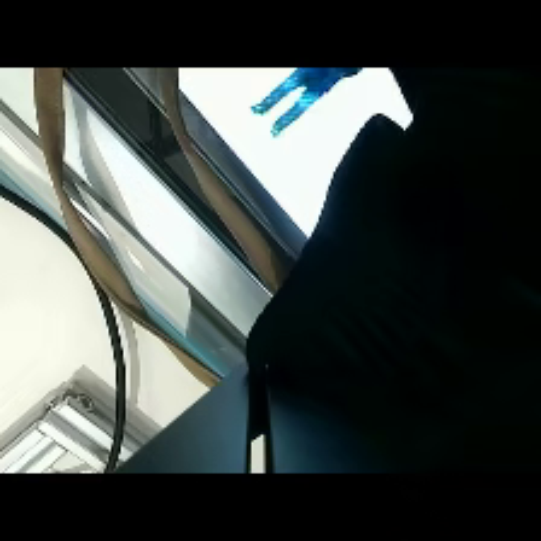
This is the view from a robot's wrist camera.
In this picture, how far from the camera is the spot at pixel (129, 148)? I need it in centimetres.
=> 25.3 centimetres
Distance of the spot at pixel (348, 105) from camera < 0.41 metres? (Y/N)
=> Y
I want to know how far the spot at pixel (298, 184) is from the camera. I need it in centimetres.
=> 26.4 centimetres
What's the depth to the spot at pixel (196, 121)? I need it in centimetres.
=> 25.0 centimetres
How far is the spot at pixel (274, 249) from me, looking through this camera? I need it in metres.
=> 0.271 metres
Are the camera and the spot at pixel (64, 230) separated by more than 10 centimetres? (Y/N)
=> Y
